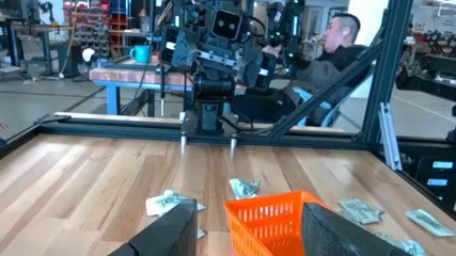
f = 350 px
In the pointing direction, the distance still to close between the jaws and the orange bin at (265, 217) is 27.5 cm.
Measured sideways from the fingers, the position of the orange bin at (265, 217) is 4.0 cm right.
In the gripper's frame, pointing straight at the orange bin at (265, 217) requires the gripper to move down.
